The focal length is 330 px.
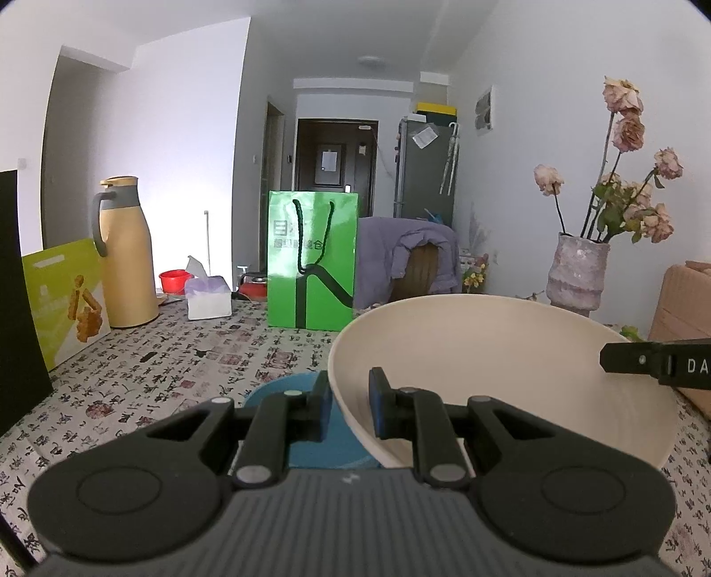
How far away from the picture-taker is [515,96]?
1.609 meters

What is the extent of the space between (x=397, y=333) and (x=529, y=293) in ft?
5.273

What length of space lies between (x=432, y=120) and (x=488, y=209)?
140.6 cm

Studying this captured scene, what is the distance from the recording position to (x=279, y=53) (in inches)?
126.28

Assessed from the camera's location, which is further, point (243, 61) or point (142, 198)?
point (142, 198)

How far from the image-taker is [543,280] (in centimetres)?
142.6

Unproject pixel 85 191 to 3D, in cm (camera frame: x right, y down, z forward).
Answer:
(-311.5, -121.3, 280.5)

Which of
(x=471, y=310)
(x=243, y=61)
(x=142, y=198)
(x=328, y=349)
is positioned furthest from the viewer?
(x=142, y=198)

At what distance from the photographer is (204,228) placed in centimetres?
289.4

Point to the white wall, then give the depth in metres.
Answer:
[186, 147], 2.652 metres

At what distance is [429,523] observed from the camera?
45 mm

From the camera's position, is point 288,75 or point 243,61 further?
point 288,75

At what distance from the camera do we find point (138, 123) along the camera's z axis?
257.2cm

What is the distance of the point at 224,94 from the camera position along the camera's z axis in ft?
8.178

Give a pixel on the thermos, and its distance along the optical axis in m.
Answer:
(126, 253), 0.577 m

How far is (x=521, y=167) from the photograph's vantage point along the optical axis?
5.461 feet

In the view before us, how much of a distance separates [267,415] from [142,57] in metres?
4.110

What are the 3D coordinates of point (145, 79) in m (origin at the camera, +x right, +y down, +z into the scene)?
(-2.175, -2.276, 2.418)

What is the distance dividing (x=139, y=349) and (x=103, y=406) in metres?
0.188
